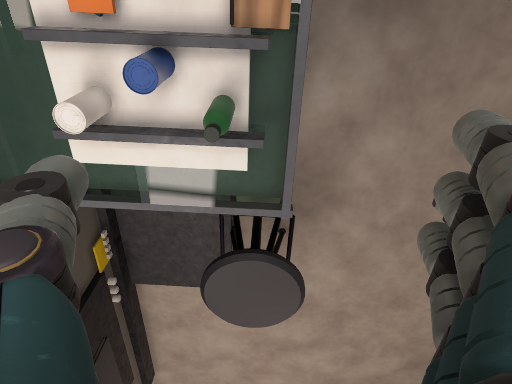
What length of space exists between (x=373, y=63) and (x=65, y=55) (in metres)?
1.24

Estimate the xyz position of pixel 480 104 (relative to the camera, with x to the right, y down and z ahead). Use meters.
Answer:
(1.049, -0.409, 1.566)

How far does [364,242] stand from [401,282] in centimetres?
43.7

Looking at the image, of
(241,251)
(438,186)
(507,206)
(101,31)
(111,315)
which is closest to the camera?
(507,206)

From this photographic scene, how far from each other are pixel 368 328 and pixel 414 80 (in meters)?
1.75

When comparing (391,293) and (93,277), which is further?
(391,293)

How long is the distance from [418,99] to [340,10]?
0.55m

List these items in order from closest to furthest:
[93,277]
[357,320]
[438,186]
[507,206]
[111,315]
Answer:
[507,206], [438,186], [93,277], [111,315], [357,320]

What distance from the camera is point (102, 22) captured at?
0.71 m

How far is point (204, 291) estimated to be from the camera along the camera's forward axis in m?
1.38

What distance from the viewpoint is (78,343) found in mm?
101

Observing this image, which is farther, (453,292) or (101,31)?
(101,31)

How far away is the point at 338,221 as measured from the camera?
1.95 meters

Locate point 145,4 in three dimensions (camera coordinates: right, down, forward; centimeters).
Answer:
(-22.6, -38.4, 68.6)

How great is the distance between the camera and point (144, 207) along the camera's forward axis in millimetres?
952

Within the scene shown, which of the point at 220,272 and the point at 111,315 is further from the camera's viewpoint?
the point at 111,315

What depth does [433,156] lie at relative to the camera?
1.71m

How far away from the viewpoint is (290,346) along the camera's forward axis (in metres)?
2.58

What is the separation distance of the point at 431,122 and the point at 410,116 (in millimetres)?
110

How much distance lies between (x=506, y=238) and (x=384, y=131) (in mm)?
1693

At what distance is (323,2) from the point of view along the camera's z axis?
138.0 cm

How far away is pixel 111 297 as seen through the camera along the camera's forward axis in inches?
77.09

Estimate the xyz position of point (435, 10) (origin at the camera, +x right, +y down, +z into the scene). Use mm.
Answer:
(737, -745, 1377)
